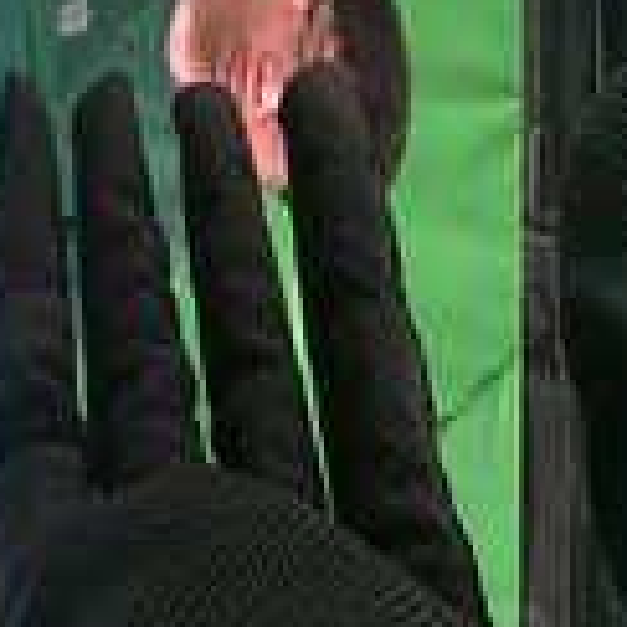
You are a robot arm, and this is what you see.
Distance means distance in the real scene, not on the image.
Measured point to point, pixel [552, 531] and pixel [501, 167] are 188 cm apart.
The distance between the lens and pixel [465, 485] is 158 cm.
In this image, the depth of pixel [506, 331] is roughly 156 cm.
Pixel [501, 167] has a depth from the camera of 151 cm.
In the real scene, pixel [465, 485] and pixel [439, 377] are separated by 18 cm, point to point.
Pixel [459, 89] and pixel [506, 331] sit about 36 cm from each other.
Comparing pixel [552, 531] and pixel [459, 89], the smaller distance from the camera belongs to pixel [459, 89].
In camera coordinates, pixel [439, 377] has a depth of 153 cm.
